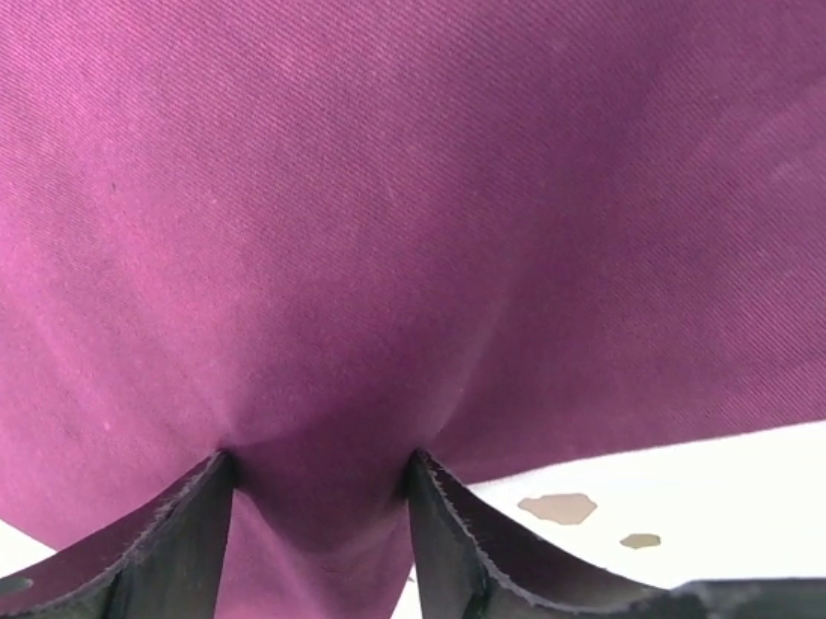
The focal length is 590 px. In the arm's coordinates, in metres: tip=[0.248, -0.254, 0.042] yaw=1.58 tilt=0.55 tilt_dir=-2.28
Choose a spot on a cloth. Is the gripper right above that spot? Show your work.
Cloth: at (324, 238)
Going straight down, the gripper lands at: (320, 461)
Offset right in the image ≈ 0.009 m
Offset up in the image ≈ 0.061 m
Image right, in the arm's axes = (cos(yaw), sin(yaw)) = (cos(1.58), sin(1.58)) = (-0.009, 1.000)
Image up, in the arm's axes = (-sin(yaw), cos(yaw)) = (-1.000, -0.009)
Move = offset right × image right + offset up × image up = 0.009 × (-0.009, 1.000) + 0.061 × (-1.000, -0.009) = (-0.061, 0.008) m
Target = tip + move = (0.248, -0.254) + (-0.061, 0.008) = (0.187, -0.246) m
Length of the move = √((-0.061)² + 0.008²) = 0.062 m
Lined up (within 0.02 m)? 0.062 ≥ 0.02, so no
